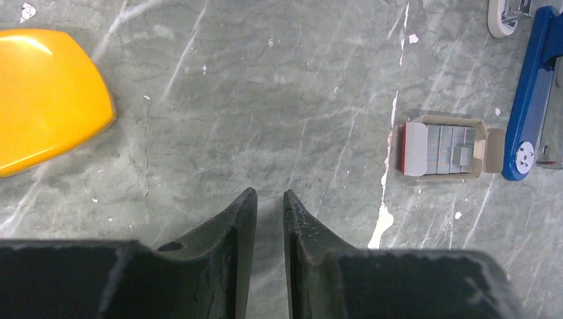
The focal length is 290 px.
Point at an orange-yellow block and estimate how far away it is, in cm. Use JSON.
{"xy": [57, 109], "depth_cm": 9.9}
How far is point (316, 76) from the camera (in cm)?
16.4
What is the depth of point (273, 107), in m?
0.154
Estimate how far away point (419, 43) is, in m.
0.195
